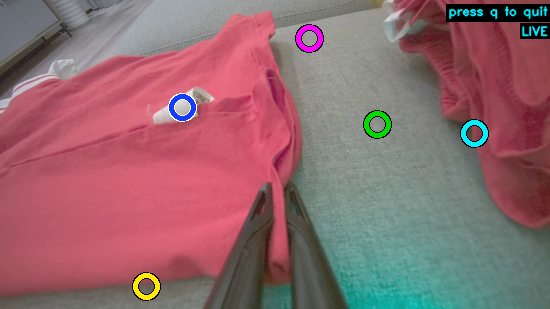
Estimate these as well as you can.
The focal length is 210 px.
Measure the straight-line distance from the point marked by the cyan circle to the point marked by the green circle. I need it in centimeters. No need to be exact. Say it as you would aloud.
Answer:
four centimetres
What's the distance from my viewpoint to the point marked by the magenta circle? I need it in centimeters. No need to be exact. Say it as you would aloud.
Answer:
twenty centimetres
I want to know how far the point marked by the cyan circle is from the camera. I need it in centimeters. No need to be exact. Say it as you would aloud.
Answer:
nine centimetres
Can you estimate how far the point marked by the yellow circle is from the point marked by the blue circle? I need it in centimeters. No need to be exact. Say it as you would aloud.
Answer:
ten centimetres
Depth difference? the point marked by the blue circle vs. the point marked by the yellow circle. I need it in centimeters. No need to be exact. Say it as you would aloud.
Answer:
four centimetres
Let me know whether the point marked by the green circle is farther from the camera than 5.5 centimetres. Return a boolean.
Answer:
true
